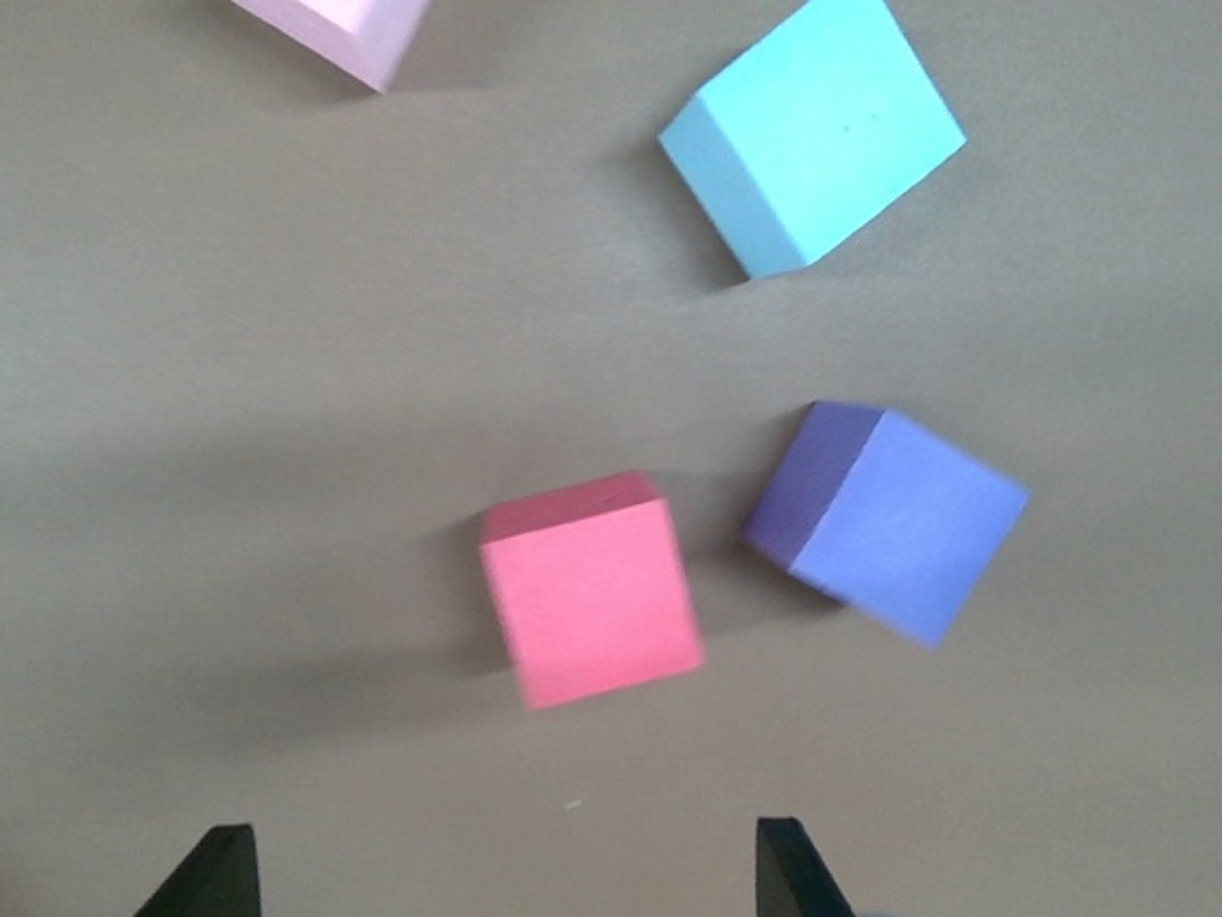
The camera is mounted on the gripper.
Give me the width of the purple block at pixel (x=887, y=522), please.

approximately 80 mm

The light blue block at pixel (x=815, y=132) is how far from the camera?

approximately 246 mm

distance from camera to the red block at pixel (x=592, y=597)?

approximately 276 mm

